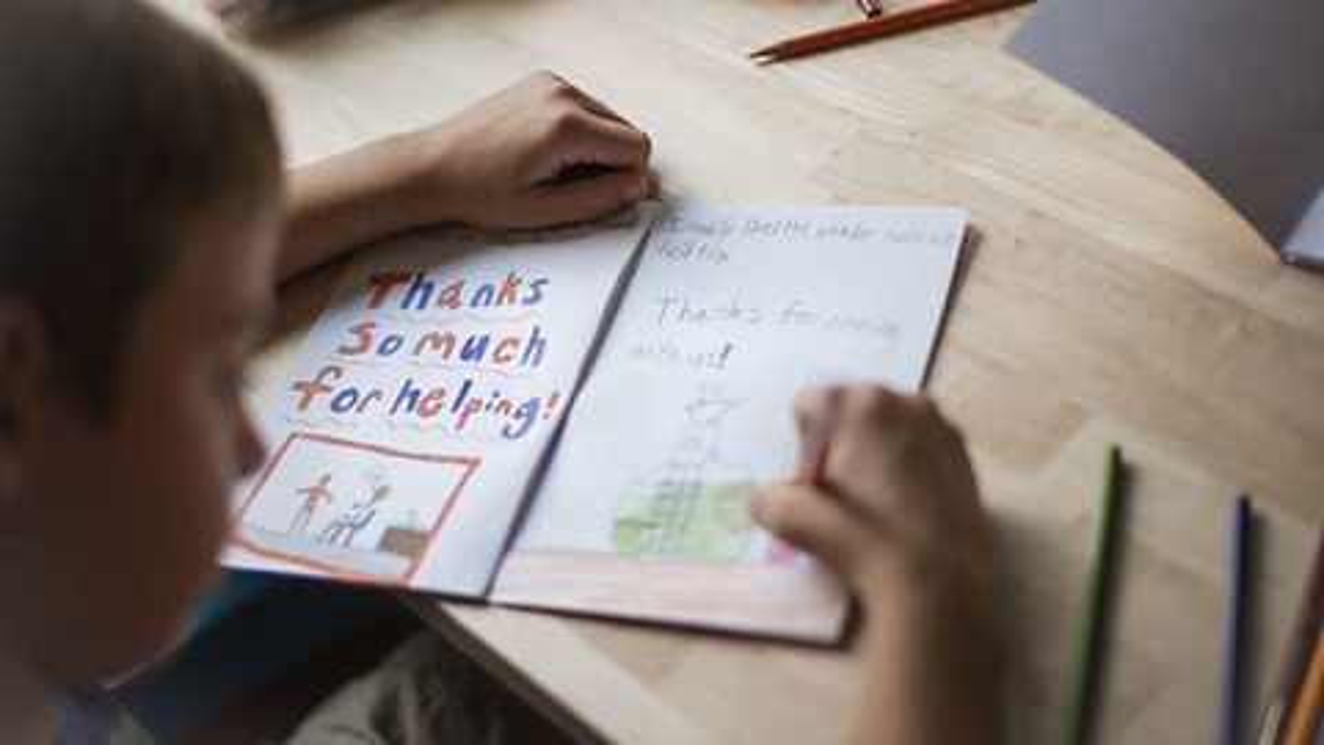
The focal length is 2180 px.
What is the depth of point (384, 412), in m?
0.88
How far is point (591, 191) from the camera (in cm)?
93.7
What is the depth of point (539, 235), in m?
0.94
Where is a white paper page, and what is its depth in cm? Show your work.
Location: (726, 409)
Opposite edges: (583, 608), (870, 211)
Apparent size = √((870 - 583)² + (608 - 211)²) = 490 px
True size ≈ 19.0 cm
Depth = focal length × true size / apparent size = 2180 × 19.0 / 490 = 84.5 cm
